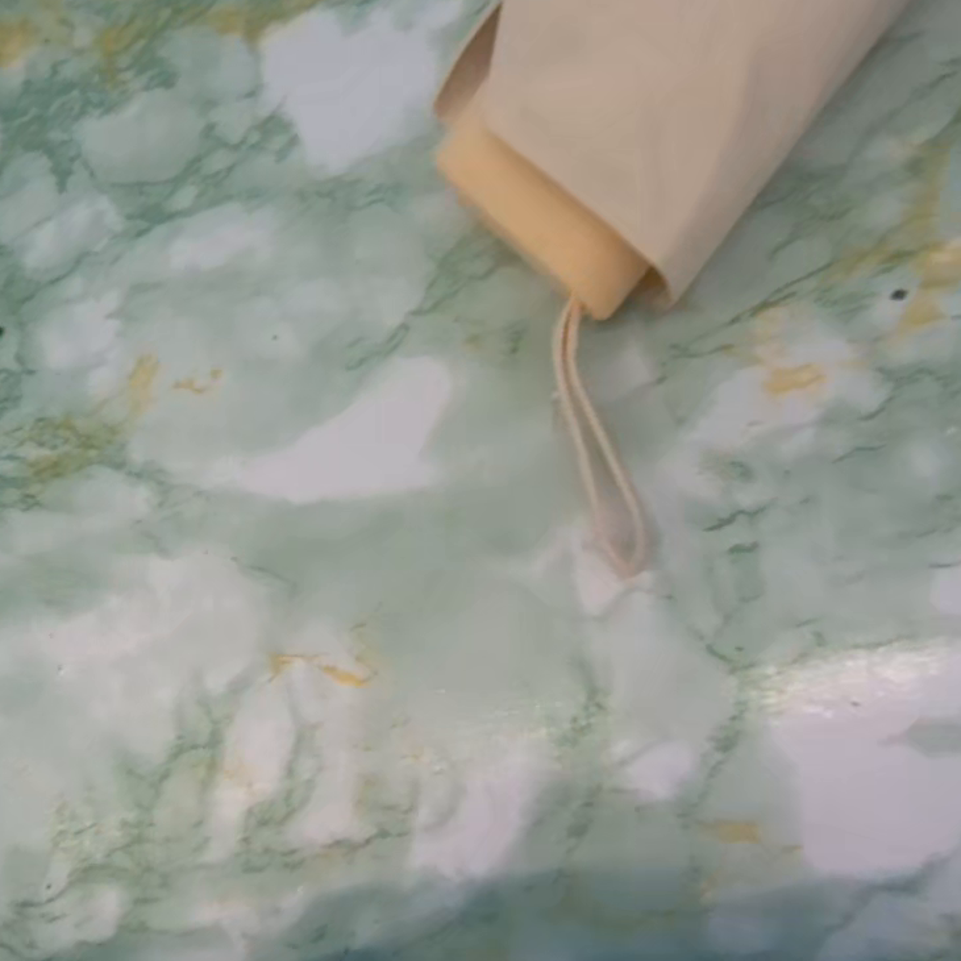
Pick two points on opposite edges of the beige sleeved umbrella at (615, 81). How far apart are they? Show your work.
Real size ≈ 6.6 cm
Edges: (488, 15), (777, 165)
Apparent size = √((777 - 488)² + (165 - 15)²) = 326 px
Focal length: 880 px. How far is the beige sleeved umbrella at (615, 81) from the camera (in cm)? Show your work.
Distance = focal length · real size / apparent size = 880 · 6.6 / 326 = 17.8 cm
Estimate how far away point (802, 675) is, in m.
0.195
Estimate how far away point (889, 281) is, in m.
0.198
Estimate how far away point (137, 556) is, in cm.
22.4
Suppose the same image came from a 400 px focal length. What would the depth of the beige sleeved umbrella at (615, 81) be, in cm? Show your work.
Distance = focal length · real size / apparent size = 400 · 6.6 / 326 = 8.1 cm
